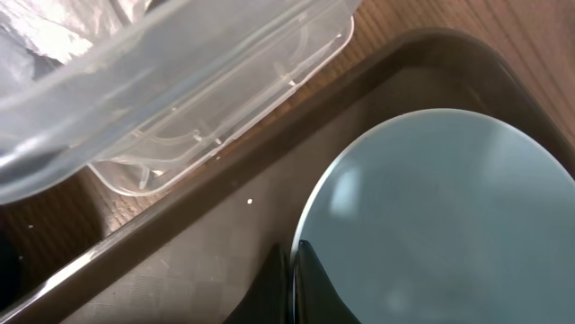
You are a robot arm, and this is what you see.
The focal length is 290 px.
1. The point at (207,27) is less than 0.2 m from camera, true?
yes
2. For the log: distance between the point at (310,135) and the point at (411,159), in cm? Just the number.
4.7
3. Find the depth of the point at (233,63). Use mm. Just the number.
138
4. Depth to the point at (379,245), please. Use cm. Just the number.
12.7
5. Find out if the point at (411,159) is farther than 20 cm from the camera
no
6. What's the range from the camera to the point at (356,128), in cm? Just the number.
14.9
